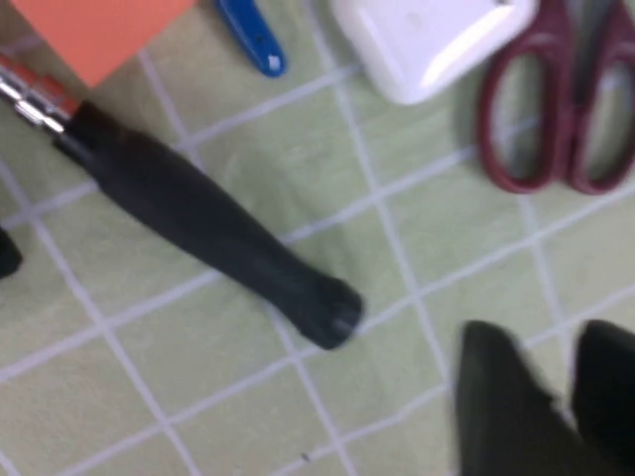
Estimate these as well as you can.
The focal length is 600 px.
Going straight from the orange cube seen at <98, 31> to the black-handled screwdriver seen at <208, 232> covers 5.7 cm.
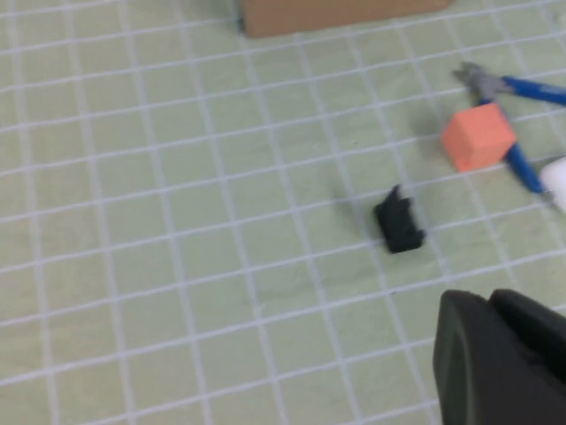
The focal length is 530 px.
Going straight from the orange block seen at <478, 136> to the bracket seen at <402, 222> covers 9.9 cm.
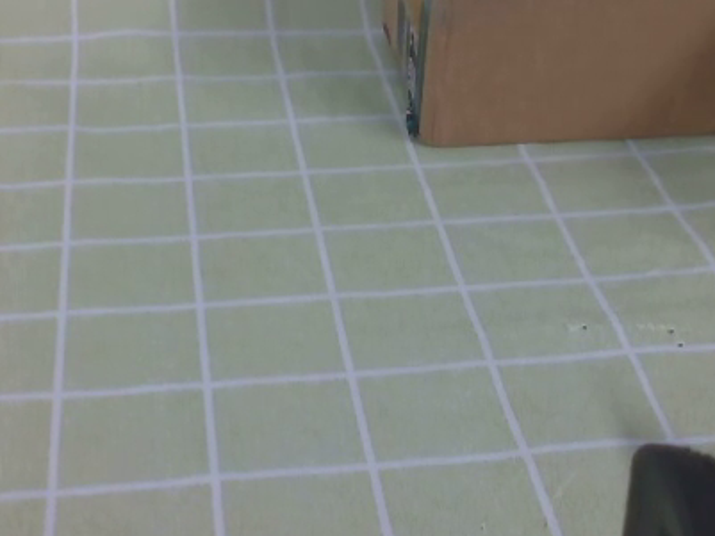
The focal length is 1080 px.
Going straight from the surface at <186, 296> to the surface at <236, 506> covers 9.8 cm.
